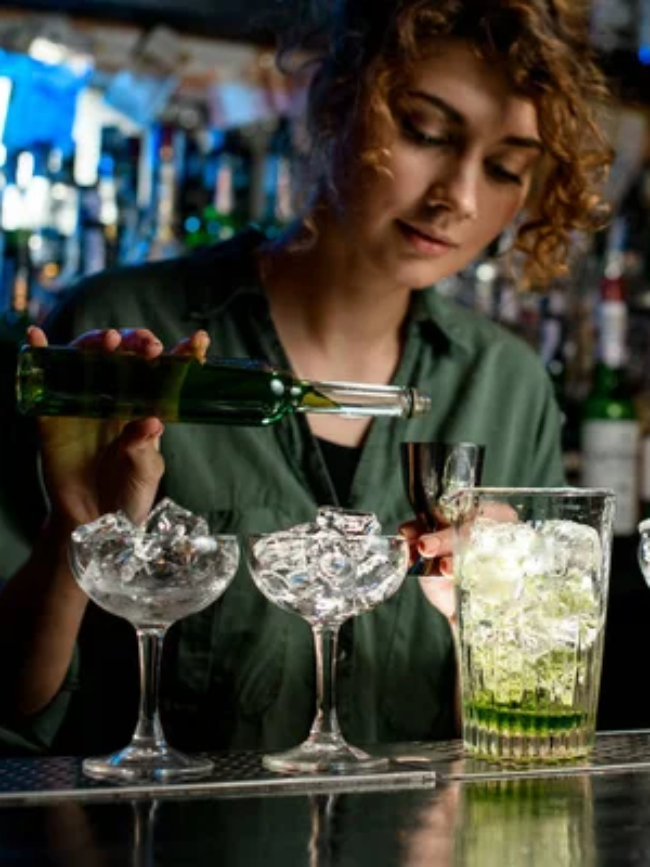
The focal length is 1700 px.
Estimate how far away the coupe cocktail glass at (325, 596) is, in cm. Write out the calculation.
Opposite edges: (329, 508), (329, 773)
Physical span ≈ 17.1 cm
Span in the image = 773 − 508 = 265 px
Distance from the camera = focal length × physical span ÷ span in the image = 1700 × 17.1 ÷ 265 = 109.7 cm
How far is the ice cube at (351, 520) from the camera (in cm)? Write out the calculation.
Opposite edges: (315, 516), (381, 527)
Physical span ≈ 4.4 cm
Span in the image = √((381 − 315)² + (527 − 516)²) = 67 px
Distance from the camera = focal length × physical span ÷ span in the image = 1700 × 4.4 ÷ 67 = 111.6 cm
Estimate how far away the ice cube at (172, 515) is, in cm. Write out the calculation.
Opposite edges: (144, 523), (209, 528)
Physical span ≈ 4.1 cm
Span in the image = √((209 − 144)² + (528 − 523)²) = 65 px
Distance from the camera = focal length × physical span ÷ span in the image = 1700 × 4.1 ÷ 65 = 107.2 cm
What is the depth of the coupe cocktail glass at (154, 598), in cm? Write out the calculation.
Opposite edges: (158, 503), (172, 780)
Physical span ≈ 17.2 cm
Span in the image = √((172 − 158)² + (780 − 503)²) = 277 px
Distance from the camera = focal length × physical span ÷ span in the image = 1700 × 17.2 ÷ 277 = 105.6 cm
